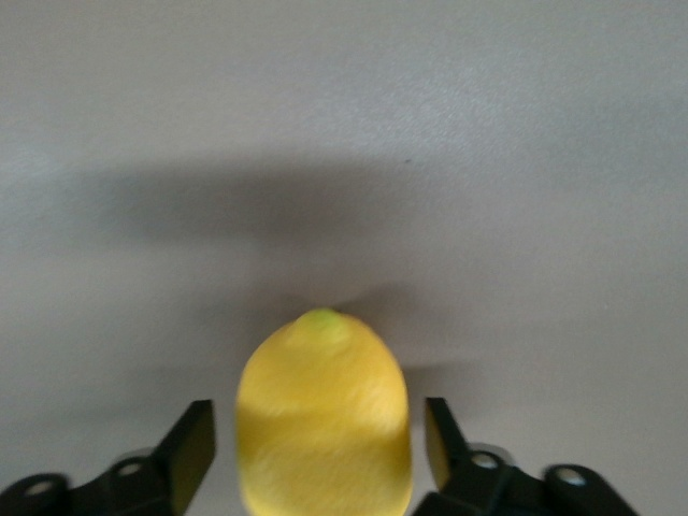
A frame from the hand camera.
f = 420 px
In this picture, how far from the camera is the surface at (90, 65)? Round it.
Approximately 5 inches.
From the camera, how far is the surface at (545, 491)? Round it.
That's 4 inches.
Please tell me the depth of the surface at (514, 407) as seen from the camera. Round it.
I'd say 7 inches.
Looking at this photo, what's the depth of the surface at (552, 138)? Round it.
Depth: 6 inches.
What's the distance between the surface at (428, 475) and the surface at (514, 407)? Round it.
Estimated: 2 inches.
